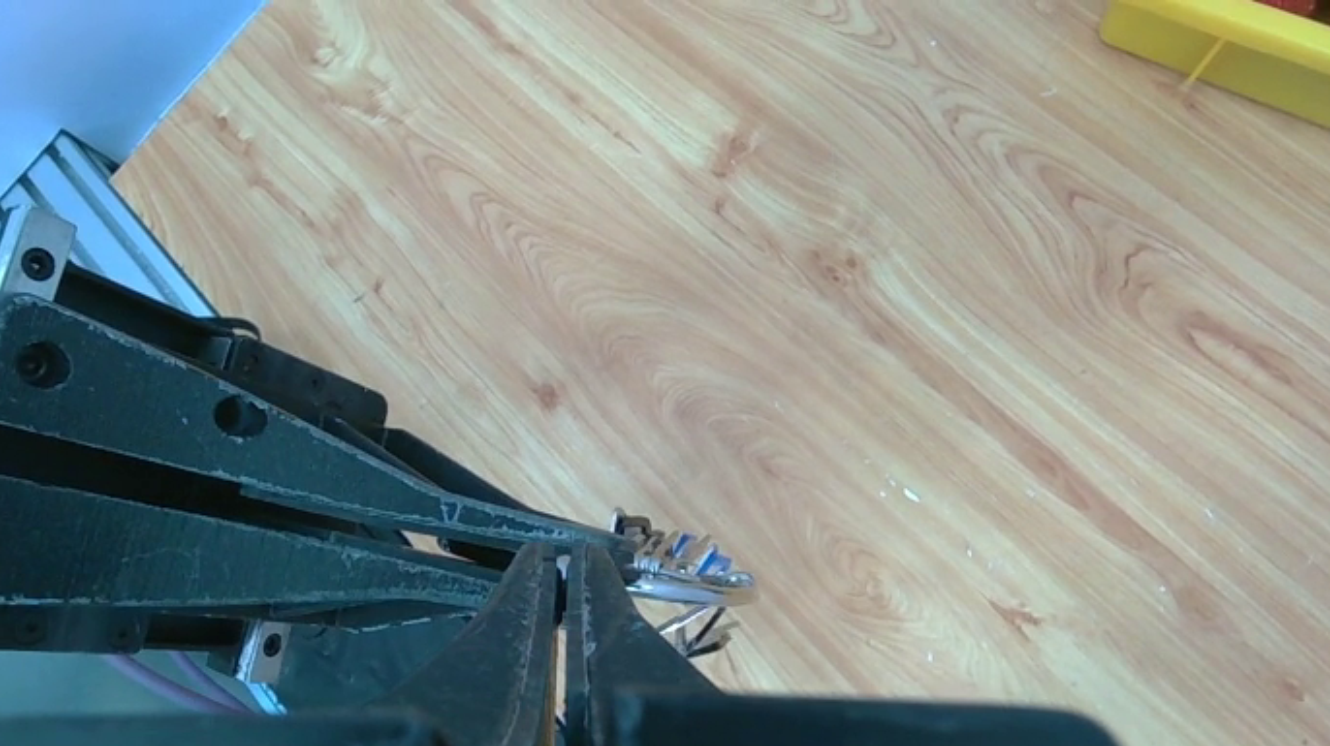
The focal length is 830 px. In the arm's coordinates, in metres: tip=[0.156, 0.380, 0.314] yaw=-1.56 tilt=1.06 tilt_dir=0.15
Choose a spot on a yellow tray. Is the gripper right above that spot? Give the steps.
Yellow tray: at (1243, 47)
Spot straight below the gripper: (697, 588)
Error right in the image ≈ 0.254 m
Error up in the image ≈ 0.234 m
Image right, in the arm's axes = (cos(yaw), sin(yaw)) = (cos(-1.56), sin(-1.56)) = (0.011, -1.000)
Image up, in the arm's axes = (-sin(yaw), cos(yaw)) = (1.000, 0.011)
Move = error right × image right + error up × image up = 0.254 × (0.011, -1.000) + 0.234 × (1.000, 0.011) = (0.237, -0.251) m
Target = tip + move = (0.156, 0.380) + (0.237, -0.251) = (0.393, 0.129) m
Distance to move = √(0.237² + (-0.251)²) = 0.345 m
Lined up (within 0.02 m)? 0.345 ≥ 0.02, so no
